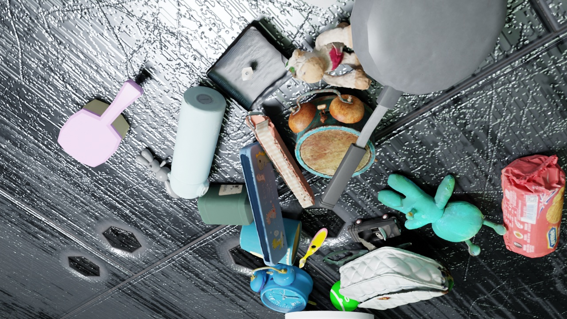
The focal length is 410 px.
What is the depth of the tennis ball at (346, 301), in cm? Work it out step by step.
Edges: (332, 285), (354, 309)
True size across the view ≈ 6.9 cm
Apparent size = √((354 − 332)² + (309 − 285)²) = 33 px
Distance from the camera = focal length × true size ÷ apparent size = 410 × 6.9 ÷ 33 = 85.7 cm
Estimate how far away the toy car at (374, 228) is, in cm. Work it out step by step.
Edges: (349, 233), (400, 224)
True size across the view ≈ 9.3 cm
Apparent size = √((400 − 349)² + (233 − 224)²) = 52 px
Distance from the camera = focal length × true size ÷ apparent size = 410 × 9.3 ÷ 52 = 73.3 cm
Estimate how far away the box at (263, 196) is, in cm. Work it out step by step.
Edges: (251, 143), (277, 263)
True size across the view ≈ 20.3 cm
Apparent size = √((277 − 251)² + (263 − 143)²) = 123 px
Distance from the camera = focal length × true size ÷ apparent size = 410 × 20.3 ÷ 123 = 67.7 cm
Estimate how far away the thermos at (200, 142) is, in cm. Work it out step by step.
Edges: (207, 87), (183, 198)
True size across the view ≈ 18.7 cm
Apparent size = √((207 − 183)² + (198 − 87)²) = 114 px
Distance from the camera = focal length × true size ÷ apparent size = 410 × 18.7 ÷ 114 = 67.3 cm
